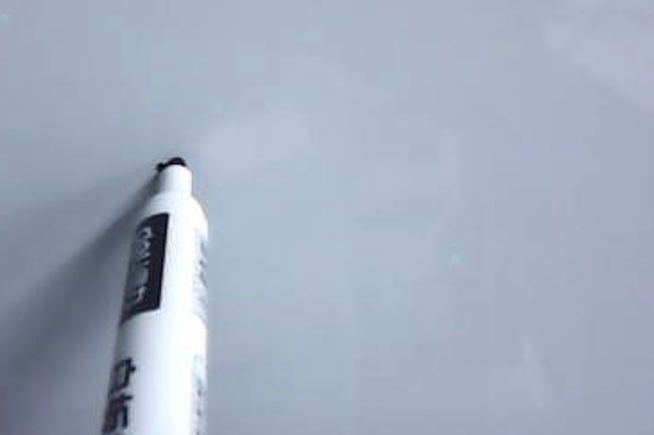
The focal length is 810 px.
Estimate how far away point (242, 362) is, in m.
0.196
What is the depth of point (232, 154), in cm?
18.3
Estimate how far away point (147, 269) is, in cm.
13.7
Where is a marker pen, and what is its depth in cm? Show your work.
Pixel: (154, 412)
Edges: (111, 376), (204, 390)
Apparent span = sqrt((204 - 111)^2 + (390 - 376)^2) = 94 px
Real span ≈ 1.4 cm
Distance = focal length * real span / apparent span = 810 * 1.4 / 94 = 12.1 cm
